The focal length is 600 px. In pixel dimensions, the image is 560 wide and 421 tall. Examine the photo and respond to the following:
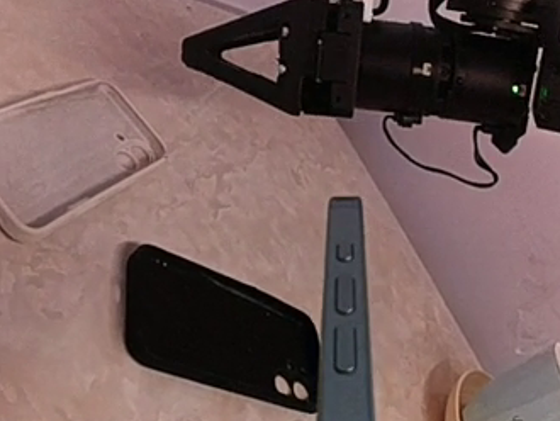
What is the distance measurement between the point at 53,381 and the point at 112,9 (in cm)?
33.9

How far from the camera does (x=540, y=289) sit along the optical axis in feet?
2.23

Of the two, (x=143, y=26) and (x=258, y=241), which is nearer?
(x=258, y=241)

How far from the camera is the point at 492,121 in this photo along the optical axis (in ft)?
1.14

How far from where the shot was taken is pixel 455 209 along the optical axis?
2.418 feet

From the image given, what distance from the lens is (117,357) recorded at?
0.952 ft

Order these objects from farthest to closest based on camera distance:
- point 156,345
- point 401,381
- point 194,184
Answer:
1. point 401,381
2. point 194,184
3. point 156,345

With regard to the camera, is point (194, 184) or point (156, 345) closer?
point (156, 345)

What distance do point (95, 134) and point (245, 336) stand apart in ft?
0.53

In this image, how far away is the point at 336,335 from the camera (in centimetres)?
9.4

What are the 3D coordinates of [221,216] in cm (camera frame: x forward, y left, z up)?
(43.1, 4.2, -0.4)

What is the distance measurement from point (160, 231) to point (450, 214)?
1.541ft

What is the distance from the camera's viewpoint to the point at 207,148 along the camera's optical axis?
47.1cm

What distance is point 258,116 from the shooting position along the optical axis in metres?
0.58

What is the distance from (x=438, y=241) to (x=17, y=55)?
55.9 centimetres

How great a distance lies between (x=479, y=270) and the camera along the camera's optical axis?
0.72 m

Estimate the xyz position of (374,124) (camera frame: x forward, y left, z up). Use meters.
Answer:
(0.785, -0.123, 0.115)

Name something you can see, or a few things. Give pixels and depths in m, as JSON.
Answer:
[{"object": "slim dark blue-grey phone", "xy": [345, 384], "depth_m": 0.085}]
